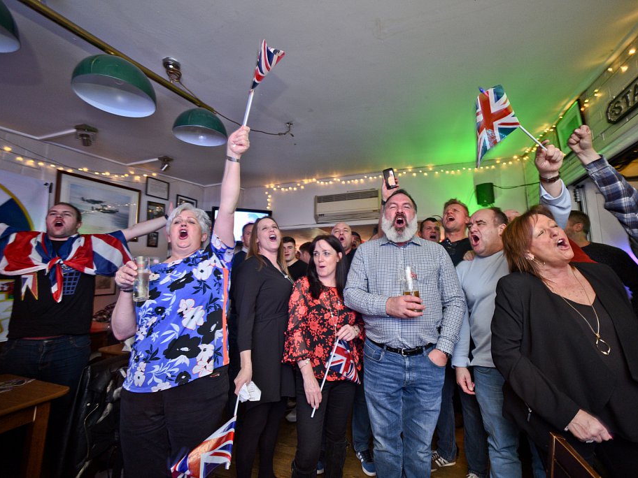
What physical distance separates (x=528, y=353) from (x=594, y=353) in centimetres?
23

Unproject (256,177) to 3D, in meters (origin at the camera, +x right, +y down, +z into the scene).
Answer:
(-1.19, -1.19, 5.91)

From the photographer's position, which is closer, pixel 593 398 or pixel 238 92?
pixel 593 398

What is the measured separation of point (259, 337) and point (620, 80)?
3634 millimetres

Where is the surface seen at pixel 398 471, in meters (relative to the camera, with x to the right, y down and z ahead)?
(0.44, 1.27, 1.62)

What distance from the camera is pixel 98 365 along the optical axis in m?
2.05

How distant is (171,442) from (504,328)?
1.60m

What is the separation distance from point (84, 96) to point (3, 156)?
285 centimetres

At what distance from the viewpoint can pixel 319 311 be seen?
1.83 m

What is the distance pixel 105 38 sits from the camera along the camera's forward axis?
2.45 meters

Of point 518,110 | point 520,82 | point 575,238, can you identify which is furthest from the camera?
point 518,110

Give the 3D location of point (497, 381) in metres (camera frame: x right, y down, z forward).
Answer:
(1.02, 0.81, 1.66)

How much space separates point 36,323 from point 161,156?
3235 millimetres

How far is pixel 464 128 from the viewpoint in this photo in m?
3.85

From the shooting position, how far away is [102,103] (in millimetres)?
2197

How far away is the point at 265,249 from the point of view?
2.10 metres

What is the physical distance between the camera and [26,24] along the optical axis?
229cm

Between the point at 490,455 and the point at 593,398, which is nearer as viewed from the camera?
the point at 593,398

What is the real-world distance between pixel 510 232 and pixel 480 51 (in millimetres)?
1899

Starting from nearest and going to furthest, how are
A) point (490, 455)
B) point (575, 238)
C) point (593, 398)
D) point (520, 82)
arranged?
point (593, 398), point (490, 455), point (575, 238), point (520, 82)

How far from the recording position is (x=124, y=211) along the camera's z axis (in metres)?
5.12

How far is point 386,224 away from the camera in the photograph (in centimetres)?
188

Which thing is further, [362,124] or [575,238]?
[362,124]
